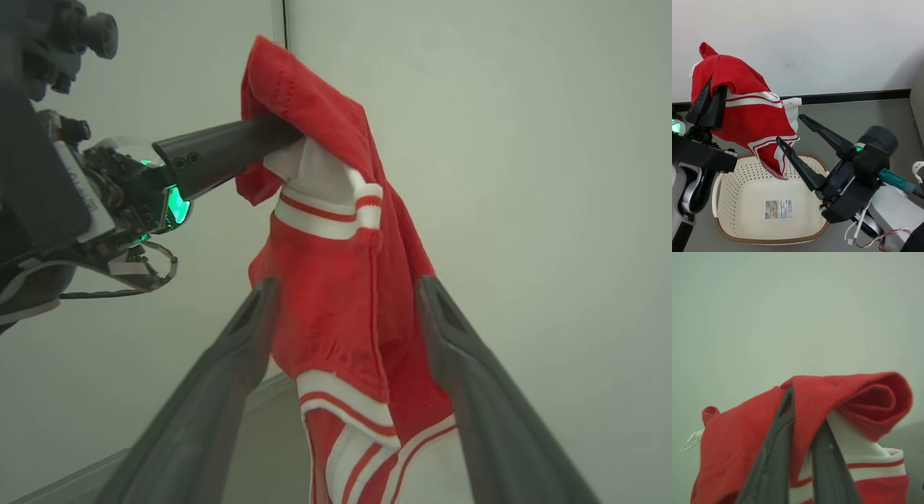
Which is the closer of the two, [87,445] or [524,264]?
[524,264]

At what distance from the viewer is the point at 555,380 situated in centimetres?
44.4

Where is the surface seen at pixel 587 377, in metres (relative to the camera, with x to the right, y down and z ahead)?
(0.335, 0.166, 0.412)

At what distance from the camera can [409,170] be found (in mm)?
588

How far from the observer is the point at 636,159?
13.66 inches

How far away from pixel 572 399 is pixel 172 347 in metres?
0.71

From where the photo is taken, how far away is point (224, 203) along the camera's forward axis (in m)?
0.73

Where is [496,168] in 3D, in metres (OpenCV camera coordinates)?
(0.225, -0.118, 0.471)

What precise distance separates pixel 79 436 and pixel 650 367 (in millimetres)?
883

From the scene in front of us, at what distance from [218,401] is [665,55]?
19.34 inches

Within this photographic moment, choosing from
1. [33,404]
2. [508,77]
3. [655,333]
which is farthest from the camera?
[33,404]

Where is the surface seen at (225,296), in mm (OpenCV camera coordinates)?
(-240, 96, 751)

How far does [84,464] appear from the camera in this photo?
0.60 metres

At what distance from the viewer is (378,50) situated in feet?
1.96

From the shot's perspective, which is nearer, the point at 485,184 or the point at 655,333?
the point at 655,333

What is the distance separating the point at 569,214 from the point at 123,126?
0.70 metres

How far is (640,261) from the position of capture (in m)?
0.35

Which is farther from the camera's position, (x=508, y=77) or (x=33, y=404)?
(x=33, y=404)

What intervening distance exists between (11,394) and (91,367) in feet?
0.37

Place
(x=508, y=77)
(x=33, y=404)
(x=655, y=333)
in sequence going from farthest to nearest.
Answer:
1. (x=33, y=404)
2. (x=508, y=77)
3. (x=655, y=333)

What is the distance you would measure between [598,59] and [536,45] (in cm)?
7.5

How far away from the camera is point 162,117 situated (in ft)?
2.10

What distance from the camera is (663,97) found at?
0.32 metres
